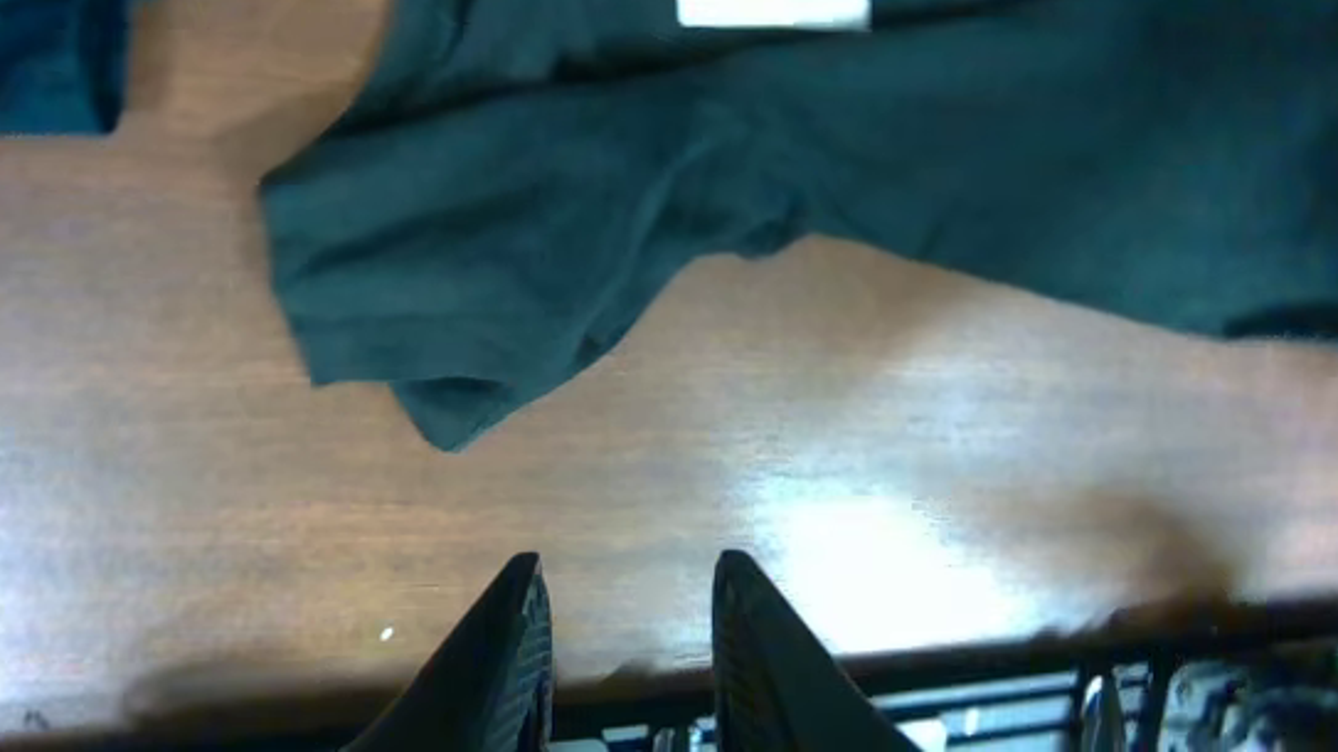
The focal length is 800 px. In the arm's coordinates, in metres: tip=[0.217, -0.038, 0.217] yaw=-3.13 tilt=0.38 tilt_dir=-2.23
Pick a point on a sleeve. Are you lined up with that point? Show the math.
Sleeve: at (491, 287)
Going straight down, the gripper lands at: (500, 318)
Error right in the image ~ -0.003 m
Error up in the image ~ 0.011 m
Image right, in the arm's axes = (cos(yaw), sin(yaw)) = (cos(-3.13), sin(-3.13)) = (-1.000, -0.012)
Image up, in the arm's axes = (-sin(yaw), cos(yaw)) = (0.012, -1.000)
Move = error right * image right + error up * image up = -0.003 * (-1.000, -0.012) + 0.011 * (0.012, -1.000) = (0.003, -0.011) m
Goal = tip + move = (0.217, -0.038) + (0.003, -0.011) = (0.220, -0.049) m
Length of the move = sqrt(0.003**2 + (-0.011)**2) = 0.011 m
Lined up (within 0.02 m)? 0.011 < 0.02, so yes
